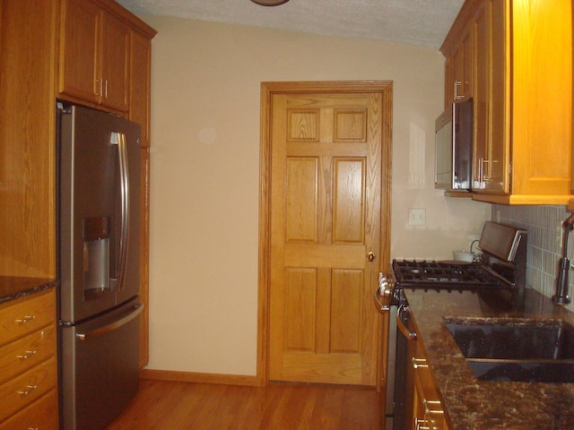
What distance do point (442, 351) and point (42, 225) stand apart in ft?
6.13

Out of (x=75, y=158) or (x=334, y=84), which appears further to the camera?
(x=334, y=84)

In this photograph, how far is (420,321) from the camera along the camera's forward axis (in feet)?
5.88

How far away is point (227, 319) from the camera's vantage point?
345cm

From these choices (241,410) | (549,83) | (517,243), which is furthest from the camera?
(241,410)

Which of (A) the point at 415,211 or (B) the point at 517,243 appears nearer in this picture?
(B) the point at 517,243

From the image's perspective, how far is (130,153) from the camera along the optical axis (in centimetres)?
283

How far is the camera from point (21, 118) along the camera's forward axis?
93.8 inches

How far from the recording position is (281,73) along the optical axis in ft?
11.0

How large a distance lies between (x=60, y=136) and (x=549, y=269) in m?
2.28

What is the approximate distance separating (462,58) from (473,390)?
186 cm

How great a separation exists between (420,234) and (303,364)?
118 centimetres

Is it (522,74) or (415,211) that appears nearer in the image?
(522,74)

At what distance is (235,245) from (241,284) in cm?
27

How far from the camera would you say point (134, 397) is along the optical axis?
3.12 meters

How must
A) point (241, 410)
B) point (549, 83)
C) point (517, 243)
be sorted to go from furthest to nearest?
point (241, 410) > point (517, 243) > point (549, 83)

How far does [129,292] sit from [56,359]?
23.3 inches

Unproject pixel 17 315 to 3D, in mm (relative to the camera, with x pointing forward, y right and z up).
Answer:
(2139, -1143, -428)

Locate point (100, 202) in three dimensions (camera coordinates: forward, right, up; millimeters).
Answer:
(2547, -945, 66)

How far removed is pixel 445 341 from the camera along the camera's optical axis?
156 cm

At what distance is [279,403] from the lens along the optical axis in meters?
3.15

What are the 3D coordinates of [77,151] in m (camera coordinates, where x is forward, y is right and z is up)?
(2.38, -0.99, 0.30)

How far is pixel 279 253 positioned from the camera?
3.45 metres
